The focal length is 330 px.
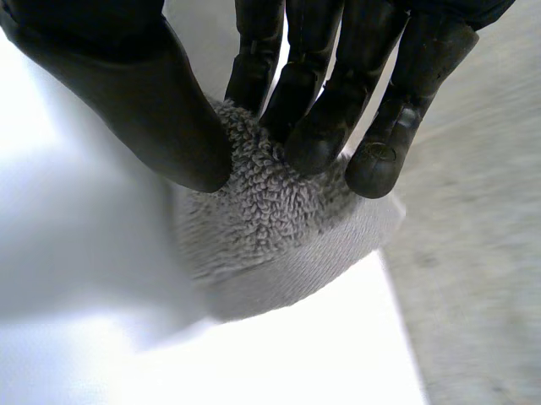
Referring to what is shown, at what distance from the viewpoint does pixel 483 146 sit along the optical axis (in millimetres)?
536

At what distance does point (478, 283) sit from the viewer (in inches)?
20.17

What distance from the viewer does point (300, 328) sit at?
1.216 ft

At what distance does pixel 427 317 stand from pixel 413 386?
10.7 cm

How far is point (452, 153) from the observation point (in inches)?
22.07

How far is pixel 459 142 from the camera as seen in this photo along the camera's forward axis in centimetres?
55.7

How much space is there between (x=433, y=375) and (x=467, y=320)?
10.6 cm

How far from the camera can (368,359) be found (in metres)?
0.443

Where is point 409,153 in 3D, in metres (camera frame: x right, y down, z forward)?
(0.257, -0.083, 0.601)

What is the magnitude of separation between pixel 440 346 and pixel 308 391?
297 millimetres

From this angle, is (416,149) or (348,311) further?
(416,149)

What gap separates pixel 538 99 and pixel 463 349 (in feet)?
1.314

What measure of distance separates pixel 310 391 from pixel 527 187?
0.434m

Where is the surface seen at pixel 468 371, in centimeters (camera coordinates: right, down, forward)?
(30.6, 26.2, 50.1)

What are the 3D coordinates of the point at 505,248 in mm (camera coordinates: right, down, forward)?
(360, 74, 499)

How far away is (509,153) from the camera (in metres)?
0.515

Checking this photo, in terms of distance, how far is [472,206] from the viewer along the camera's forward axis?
53.2 centimetres

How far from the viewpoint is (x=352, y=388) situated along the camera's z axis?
0.399m

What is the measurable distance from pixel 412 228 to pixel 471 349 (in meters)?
0.203
